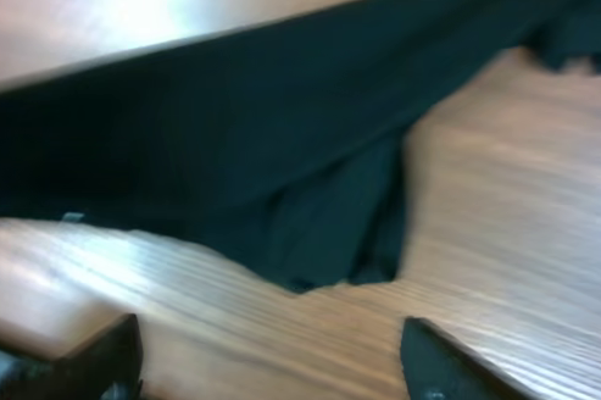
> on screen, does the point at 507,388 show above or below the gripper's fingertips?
below
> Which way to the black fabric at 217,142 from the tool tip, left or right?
left
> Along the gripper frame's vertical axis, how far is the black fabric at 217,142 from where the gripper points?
down: 0.039 m
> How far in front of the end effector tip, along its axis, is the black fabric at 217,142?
0.273 m
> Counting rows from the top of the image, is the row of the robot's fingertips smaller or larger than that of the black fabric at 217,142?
larger
